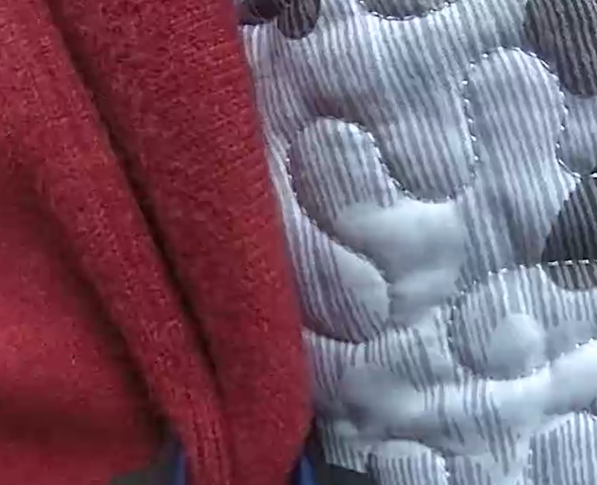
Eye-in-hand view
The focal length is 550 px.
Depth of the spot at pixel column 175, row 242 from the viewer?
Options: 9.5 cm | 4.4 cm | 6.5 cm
9.5 cm

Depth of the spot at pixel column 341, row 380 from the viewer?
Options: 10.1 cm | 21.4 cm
10.1 cm

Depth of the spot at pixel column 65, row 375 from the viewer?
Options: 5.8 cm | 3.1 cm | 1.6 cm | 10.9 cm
10.9 cm

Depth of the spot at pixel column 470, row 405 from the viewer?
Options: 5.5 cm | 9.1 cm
9.1 cm

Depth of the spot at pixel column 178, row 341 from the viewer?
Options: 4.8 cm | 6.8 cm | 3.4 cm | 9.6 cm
9.6 cm

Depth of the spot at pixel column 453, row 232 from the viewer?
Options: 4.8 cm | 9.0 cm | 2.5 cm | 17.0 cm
9.0 cm

